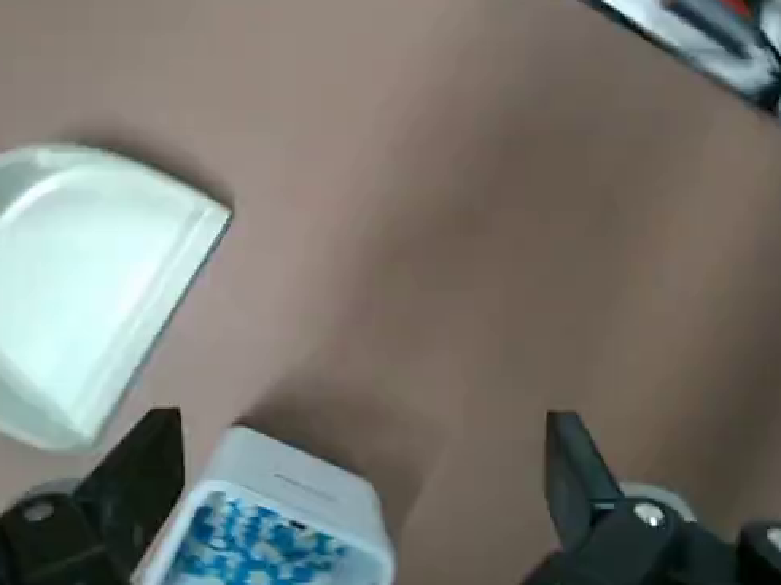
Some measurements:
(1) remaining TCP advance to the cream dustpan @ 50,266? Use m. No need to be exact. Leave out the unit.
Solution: 0.33
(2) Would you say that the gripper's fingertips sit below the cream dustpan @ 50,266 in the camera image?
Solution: yes
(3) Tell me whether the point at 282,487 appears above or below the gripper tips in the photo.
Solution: below
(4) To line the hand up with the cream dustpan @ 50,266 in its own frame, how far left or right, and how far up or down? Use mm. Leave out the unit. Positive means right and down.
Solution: -281, 30
